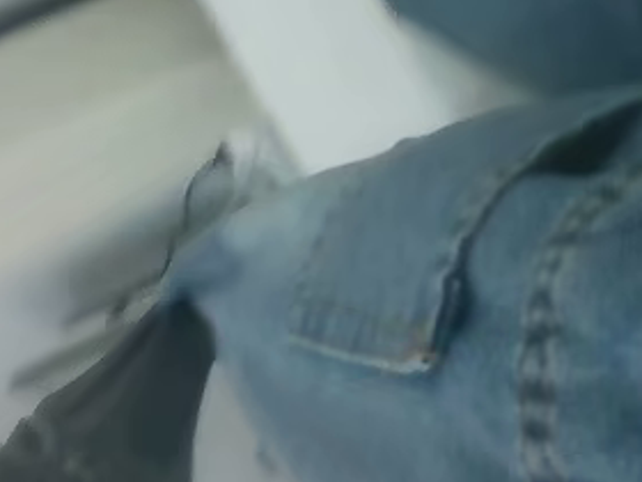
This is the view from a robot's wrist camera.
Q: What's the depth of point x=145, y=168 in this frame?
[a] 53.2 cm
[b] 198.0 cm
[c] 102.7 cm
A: c
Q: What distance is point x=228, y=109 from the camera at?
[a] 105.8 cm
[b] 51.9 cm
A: a
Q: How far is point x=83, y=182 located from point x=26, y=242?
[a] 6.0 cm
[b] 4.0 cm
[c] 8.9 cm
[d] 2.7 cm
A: a
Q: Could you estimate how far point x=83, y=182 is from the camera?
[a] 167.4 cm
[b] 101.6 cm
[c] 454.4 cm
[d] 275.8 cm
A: b
